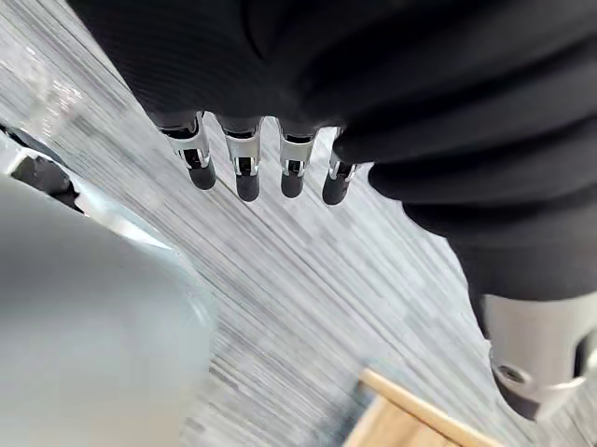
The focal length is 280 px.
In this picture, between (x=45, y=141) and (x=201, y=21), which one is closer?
(x=201, y=21)

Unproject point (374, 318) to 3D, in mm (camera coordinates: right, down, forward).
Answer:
(200, 244, 808)

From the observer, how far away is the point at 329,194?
0.188m

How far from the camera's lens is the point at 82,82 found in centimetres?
51.5

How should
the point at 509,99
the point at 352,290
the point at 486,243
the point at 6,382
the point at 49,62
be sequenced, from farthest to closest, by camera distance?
1. the point at 352,290
2. the point at 49,62
3. the point at 6,382
4. the point at 486,243
5. the point at 509,99

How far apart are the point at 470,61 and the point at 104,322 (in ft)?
0.574

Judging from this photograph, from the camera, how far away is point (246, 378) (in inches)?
26.32

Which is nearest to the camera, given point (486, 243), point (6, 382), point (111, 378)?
point (486, 243)

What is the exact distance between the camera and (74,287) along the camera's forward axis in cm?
13.3

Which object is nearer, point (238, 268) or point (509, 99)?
point (509, 99)

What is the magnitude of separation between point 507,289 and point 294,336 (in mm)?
692

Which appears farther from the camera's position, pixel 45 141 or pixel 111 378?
pixel 45 141

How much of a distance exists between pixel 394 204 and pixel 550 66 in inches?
31.72

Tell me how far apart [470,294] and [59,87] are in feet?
2.304

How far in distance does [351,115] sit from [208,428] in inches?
30.62

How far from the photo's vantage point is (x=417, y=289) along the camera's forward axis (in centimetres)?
86.6

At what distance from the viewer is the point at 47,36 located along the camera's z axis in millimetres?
490

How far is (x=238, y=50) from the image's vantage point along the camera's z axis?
0.187 feet

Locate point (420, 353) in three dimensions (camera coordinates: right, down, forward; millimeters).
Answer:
(363, 378, 887)

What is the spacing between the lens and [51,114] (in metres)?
0.500

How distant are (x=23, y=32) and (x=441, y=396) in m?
1.380

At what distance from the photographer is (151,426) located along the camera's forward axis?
0.171m

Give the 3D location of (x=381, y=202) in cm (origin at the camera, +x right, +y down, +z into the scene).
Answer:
(21.5, -8.7, 79.3)
